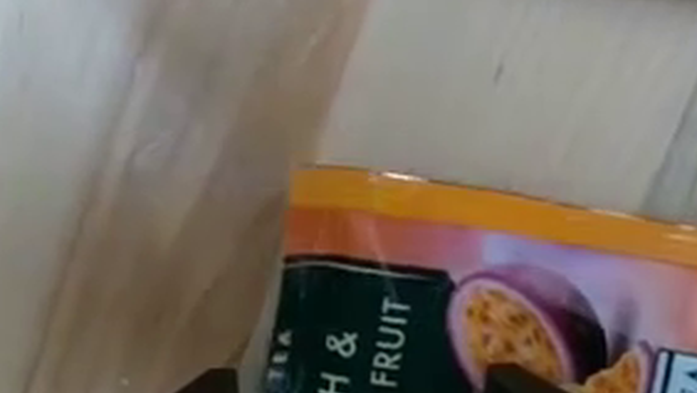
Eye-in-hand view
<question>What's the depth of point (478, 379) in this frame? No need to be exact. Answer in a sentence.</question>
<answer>Point (478, 379) appears at a camera distance of 10 cm.</answer>
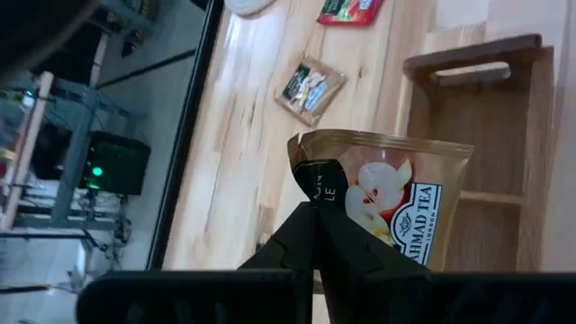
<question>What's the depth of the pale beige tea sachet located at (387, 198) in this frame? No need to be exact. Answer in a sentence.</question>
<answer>The pale beige tea sachet located at (387, 198) appears at a camera distance of 11 cm.</answer>
